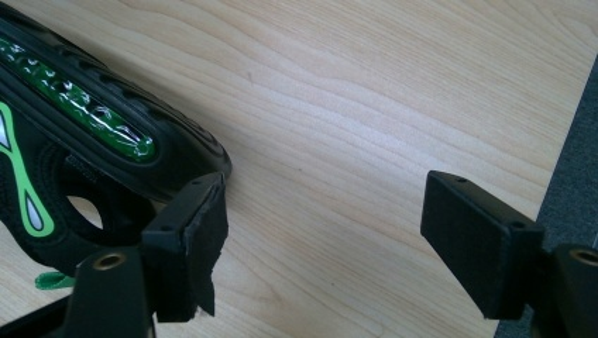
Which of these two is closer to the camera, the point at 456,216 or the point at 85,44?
the point at 456,216

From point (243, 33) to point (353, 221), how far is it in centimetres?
13.6

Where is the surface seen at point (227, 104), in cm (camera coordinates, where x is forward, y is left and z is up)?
(18.4, 4.2, 3.8)

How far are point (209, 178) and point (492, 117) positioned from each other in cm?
16.5

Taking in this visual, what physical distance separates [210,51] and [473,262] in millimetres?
182

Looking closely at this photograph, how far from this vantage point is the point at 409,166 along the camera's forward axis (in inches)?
6.81

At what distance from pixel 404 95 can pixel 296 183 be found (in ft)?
0.276

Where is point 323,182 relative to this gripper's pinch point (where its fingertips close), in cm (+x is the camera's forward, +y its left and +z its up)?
(5.9, -0.5, -0.1)

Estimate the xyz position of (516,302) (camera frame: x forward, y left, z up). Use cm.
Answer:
(7.0, -5.0, -3.1)

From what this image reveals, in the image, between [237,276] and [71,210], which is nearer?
[71,210]

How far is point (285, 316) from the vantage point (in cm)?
15.5

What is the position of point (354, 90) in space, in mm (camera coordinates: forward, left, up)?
(185, -34, 47)

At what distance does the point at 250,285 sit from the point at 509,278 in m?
0.121

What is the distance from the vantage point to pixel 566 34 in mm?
192

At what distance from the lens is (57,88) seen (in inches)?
4.28

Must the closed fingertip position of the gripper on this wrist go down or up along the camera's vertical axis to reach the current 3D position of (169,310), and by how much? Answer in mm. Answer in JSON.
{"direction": "down", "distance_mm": 25}

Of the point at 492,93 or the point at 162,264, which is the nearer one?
the point at 162,264

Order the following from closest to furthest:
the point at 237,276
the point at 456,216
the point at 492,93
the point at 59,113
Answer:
the point at 456,216
the point at 59,113
the point at 237,276
the point at 492,93

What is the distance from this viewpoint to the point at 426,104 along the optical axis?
182 mm

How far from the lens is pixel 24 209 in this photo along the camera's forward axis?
0.114 meters

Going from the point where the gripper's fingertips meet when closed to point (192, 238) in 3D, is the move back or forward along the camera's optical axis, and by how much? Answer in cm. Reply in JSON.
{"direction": "back", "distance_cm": 4.4}

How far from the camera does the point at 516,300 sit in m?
0.070

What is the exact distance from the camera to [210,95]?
7.32 inches

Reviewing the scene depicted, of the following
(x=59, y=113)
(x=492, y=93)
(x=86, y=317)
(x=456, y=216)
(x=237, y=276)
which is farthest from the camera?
(x=492, y=93)

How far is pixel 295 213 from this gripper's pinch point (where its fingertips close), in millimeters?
59

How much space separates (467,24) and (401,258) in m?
0.154

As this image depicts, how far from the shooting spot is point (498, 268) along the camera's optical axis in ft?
0.227
